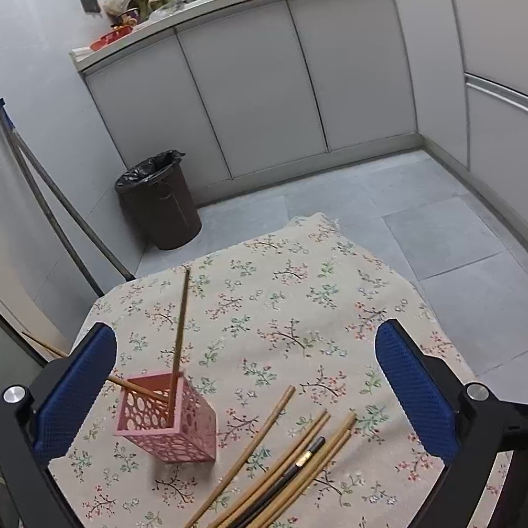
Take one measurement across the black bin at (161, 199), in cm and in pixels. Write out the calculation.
True span ≈ 37.7 cm
Edge pixels: (146, 158), (169, 250)
Span in the image = √((169 - 146)² + (250 - 158)²) = 95 px
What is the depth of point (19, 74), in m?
0.696
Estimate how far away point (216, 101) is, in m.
1.134
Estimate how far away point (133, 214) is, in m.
1.171
